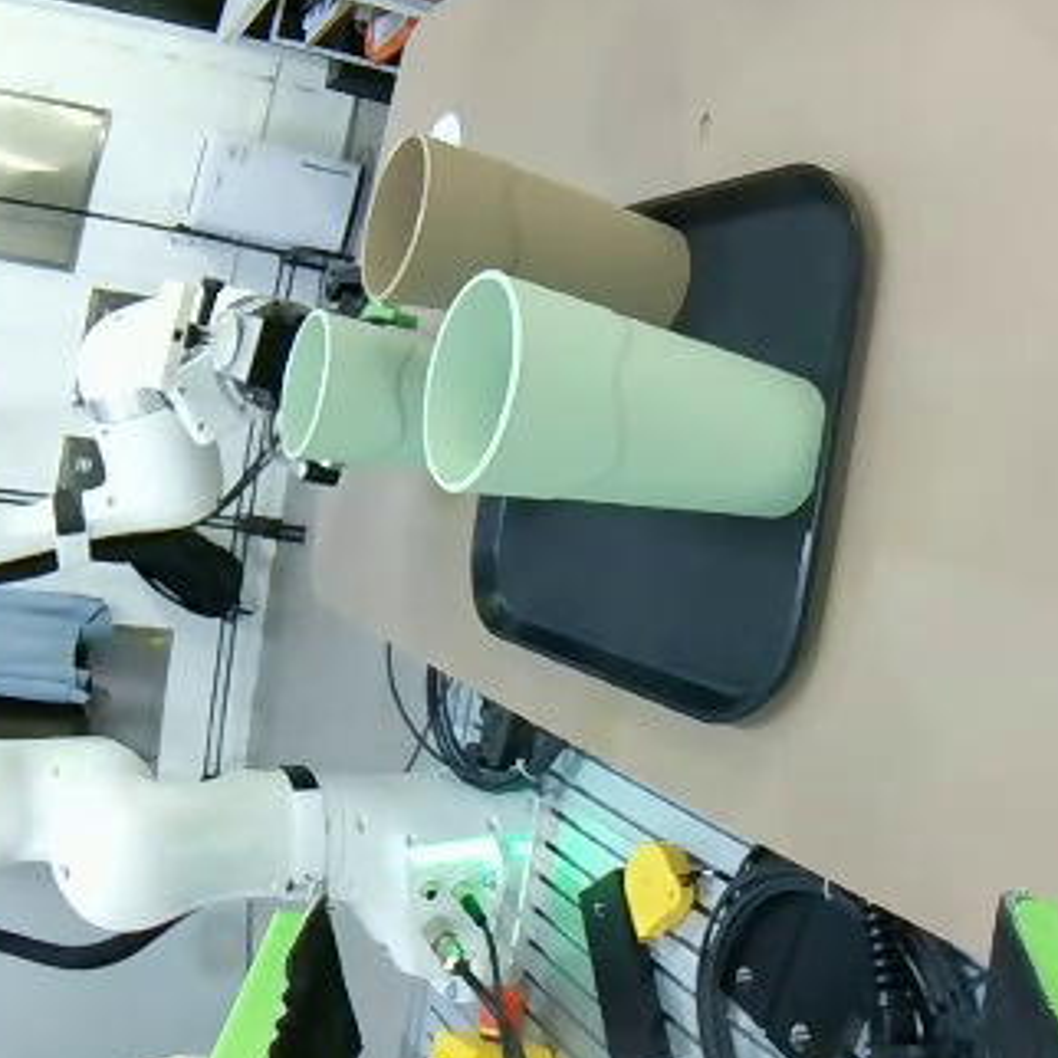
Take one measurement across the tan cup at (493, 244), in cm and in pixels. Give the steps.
True span ≈ 17.1 cm
Edge pixels: (369, 209), (681, 298)
Span in pixels = sqrt((681 - 369)^2 + (298 - 209)^2) = 324 px
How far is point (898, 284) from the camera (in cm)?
48.6
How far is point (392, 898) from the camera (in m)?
0.982
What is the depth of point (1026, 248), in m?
0.428
